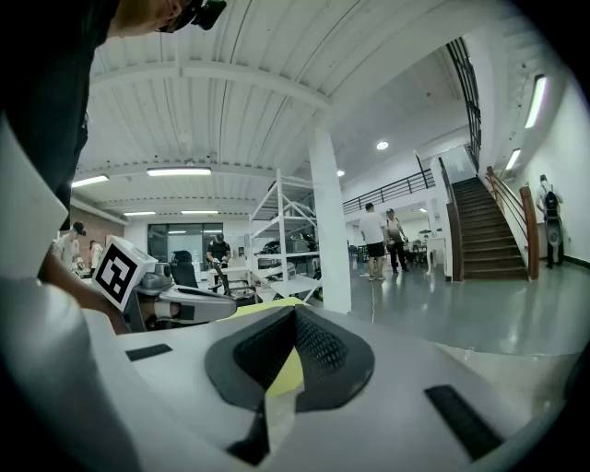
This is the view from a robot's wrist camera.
The range from the camera to the spot at (328, 179) is 1.54m.
By my estimate, the spot at (347, 297) is 1.45m from the camera.
The spot at (274, 250) has a depth from the camera of 2.53m.
In the real scene, the spot at (180, 152) and the spot at (328, 179) are separated by 2.63m, point to point.
The spot at (246, 113) has a depth from the camera of 1.47m.
